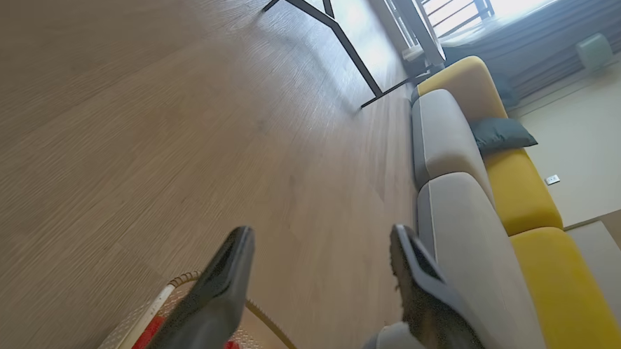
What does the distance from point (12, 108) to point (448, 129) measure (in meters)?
2.040

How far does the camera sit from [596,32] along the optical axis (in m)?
2.834

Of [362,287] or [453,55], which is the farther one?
[453,55]

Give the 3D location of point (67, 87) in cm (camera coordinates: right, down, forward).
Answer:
(-40.0, -14.4, 58.8)

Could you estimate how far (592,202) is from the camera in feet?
6.661

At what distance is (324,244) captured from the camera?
97.6cm

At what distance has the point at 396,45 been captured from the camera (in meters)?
3.316

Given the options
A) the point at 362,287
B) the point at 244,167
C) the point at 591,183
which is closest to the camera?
the point at 244,167

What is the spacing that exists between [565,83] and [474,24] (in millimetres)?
1022

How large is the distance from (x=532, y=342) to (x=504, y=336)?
17.1cm

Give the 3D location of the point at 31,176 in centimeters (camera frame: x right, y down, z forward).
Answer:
(-38.4, 0.3, 48.6)

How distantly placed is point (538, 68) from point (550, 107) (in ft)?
1.412

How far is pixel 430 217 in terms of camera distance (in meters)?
1.600

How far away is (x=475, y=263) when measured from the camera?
1243 mm

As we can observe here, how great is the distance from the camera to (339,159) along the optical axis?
129.9cm

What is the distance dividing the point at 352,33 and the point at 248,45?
1268 millimetres

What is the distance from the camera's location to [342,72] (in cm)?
175.6

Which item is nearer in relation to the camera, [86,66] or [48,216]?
[48,216]

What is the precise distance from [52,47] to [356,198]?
3.115 feet

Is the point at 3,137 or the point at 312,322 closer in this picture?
the point at 3,137

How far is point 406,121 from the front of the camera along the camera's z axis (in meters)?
2.442

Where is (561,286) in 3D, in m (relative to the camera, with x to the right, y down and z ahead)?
(1.172, 0.525, 1.483)

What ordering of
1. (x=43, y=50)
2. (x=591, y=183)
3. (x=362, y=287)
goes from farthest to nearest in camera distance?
1. (x=591, y=183)
2. (x=362, y=287)
3. (x=43, y=50)
